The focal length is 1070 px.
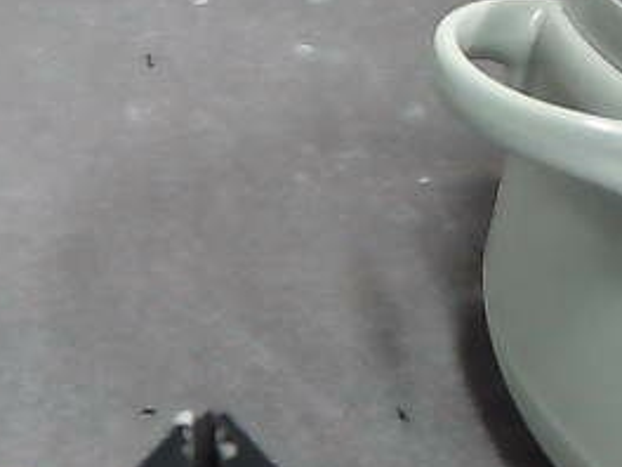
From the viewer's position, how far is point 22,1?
56.4 centimetres

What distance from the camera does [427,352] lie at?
338mm

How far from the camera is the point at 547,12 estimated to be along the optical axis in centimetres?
25.2

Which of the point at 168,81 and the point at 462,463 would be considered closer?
the point at 462,463

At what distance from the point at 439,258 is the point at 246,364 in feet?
0.296

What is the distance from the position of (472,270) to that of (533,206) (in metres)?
0.114

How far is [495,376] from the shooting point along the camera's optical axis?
33.0 centimetres

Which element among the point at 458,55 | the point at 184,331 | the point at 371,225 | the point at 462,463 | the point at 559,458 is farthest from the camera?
the point at 371,225

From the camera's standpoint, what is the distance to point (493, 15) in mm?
248

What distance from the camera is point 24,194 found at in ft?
1.311

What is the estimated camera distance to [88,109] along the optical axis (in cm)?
46.1

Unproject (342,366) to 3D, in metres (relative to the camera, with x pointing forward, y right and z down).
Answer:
(0.329, 0.010, 0.041)

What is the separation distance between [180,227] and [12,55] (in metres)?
0.173

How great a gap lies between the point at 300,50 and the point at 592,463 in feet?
1.037

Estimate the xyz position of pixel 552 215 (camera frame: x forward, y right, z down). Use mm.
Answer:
(252, 55, -4)

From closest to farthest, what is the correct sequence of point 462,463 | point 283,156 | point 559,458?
1. point 559,458
2. point 462,463
3. point 283,156

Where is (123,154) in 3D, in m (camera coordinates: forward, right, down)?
(0.431, -0.076, -0.032)

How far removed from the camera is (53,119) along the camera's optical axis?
0.453 meters

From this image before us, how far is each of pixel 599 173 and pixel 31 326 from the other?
197 mm

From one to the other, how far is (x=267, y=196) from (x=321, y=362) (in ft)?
0.318

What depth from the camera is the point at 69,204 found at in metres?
0.397

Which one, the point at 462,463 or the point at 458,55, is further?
the point at 462,463

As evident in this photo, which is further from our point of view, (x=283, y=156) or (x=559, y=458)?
(x=283, y=156)
